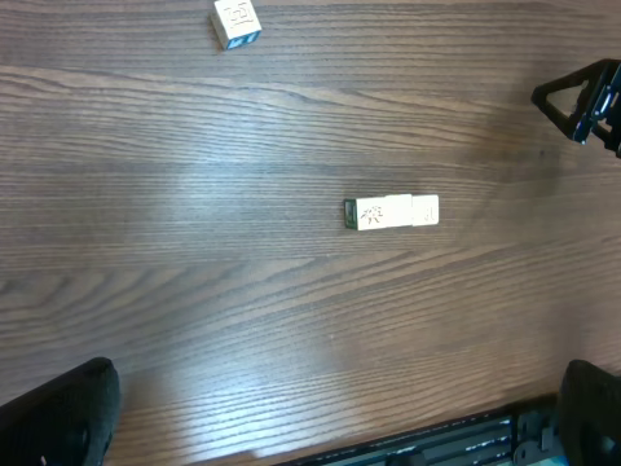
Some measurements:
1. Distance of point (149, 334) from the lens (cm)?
37.0
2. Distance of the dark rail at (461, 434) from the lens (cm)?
46.6
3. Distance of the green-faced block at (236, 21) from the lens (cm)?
34.0
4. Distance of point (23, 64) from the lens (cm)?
32.5
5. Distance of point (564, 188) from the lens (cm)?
51.1
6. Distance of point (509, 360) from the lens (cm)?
50.5
